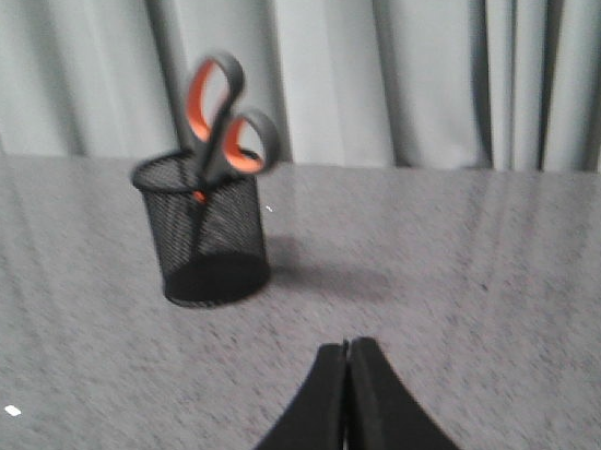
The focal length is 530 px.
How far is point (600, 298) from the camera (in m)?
0.374
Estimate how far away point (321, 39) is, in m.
0.601
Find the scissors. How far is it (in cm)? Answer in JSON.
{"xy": [221, 156], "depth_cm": 33.5}
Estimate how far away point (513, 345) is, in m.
0.333
